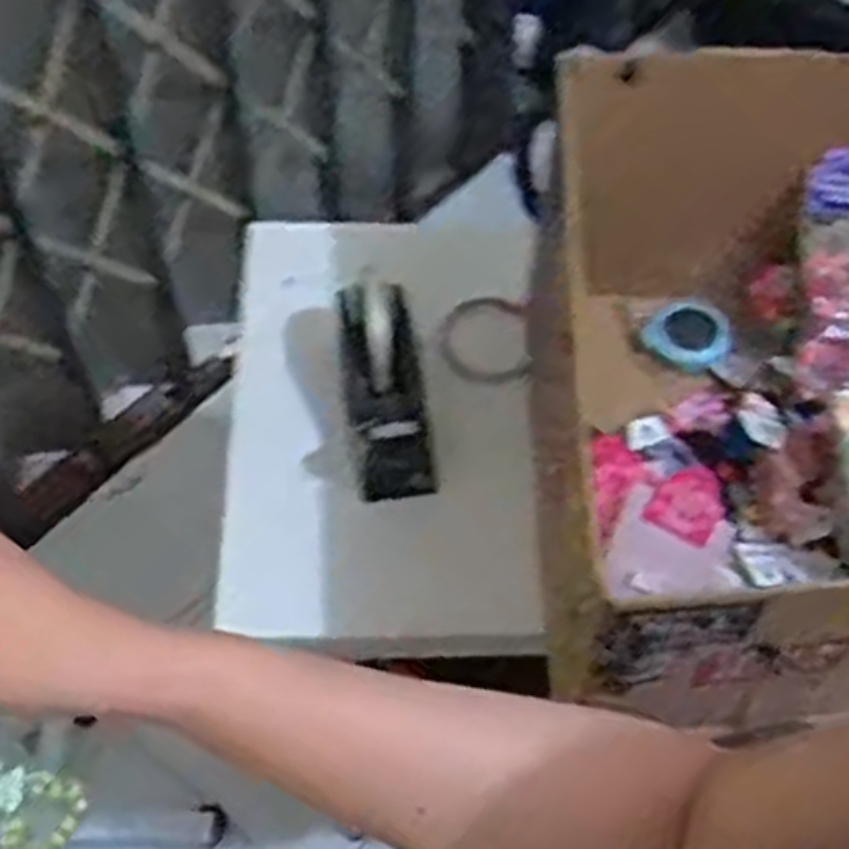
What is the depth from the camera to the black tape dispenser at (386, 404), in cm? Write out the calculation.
Edges: (364, 280), (401, 498)
Actual span across the line of sight ~ 16.6 cm
Span in the image = sqrt((401 - 364)**2 + (498 - 280)**2) = 221 px
Focal length ~ 1230 px
Distance = focal length * actual span / span in the image = 1230 * 16.6 / 221 = 92.4 cm
